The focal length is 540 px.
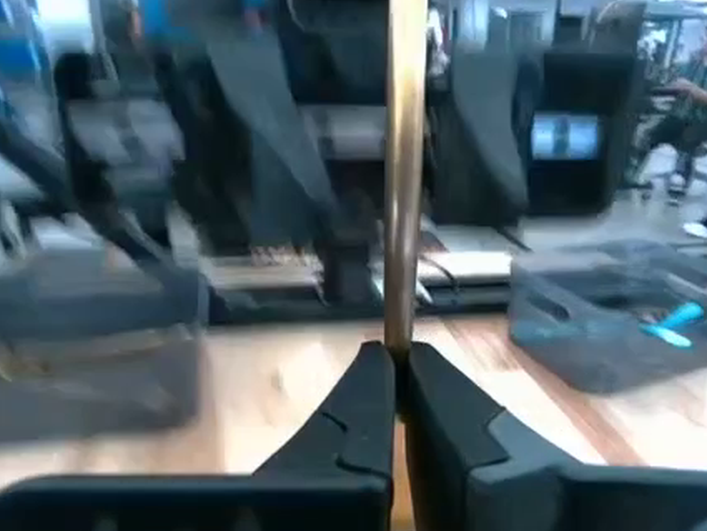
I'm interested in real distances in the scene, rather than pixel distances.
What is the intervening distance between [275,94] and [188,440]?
0.313 m

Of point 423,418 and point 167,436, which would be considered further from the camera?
point 167,436

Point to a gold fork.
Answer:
(406,158)

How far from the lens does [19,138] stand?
453 millimetres

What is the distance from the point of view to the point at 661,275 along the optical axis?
1.946 ft

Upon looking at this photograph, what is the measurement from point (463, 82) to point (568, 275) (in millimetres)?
489

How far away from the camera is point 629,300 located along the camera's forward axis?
0.617m

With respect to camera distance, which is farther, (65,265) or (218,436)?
(65,265)

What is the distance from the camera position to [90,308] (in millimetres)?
481

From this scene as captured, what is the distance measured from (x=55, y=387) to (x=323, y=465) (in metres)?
0.365

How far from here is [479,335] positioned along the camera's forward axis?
1.838 feet

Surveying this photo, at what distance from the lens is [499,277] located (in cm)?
66.4

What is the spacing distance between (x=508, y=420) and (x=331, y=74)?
138 mm

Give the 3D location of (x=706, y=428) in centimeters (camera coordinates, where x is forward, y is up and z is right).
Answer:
(43.0, -13.0, 28.0)

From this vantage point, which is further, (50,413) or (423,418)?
(50,413)

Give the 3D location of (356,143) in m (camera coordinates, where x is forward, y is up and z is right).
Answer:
(0.183, 0.041, 0.001)

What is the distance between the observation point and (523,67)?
0.168 metres

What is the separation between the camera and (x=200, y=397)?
40.9 centimetres
